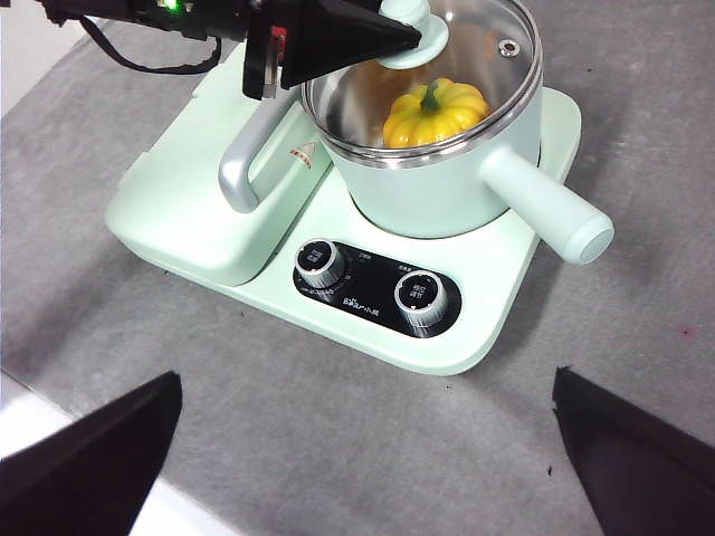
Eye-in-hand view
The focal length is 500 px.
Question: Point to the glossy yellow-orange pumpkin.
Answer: (436, 112)

